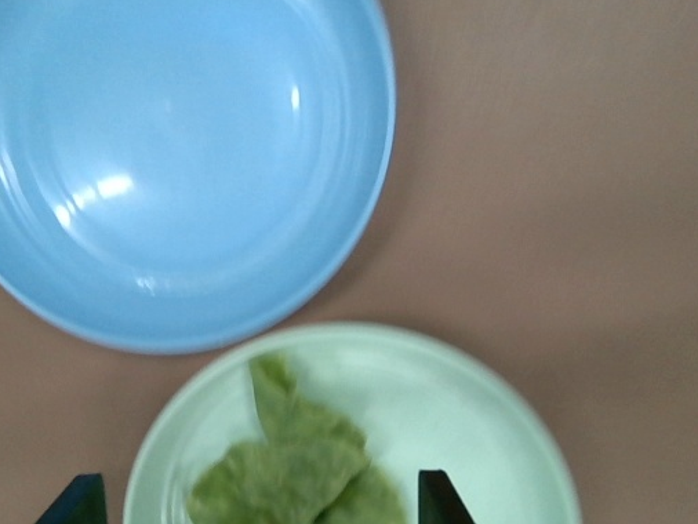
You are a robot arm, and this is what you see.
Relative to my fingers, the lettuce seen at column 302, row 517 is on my right.
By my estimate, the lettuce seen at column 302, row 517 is 217 mm from the camera.
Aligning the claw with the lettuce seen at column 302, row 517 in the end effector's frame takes 13 mm right and 41 mm down.
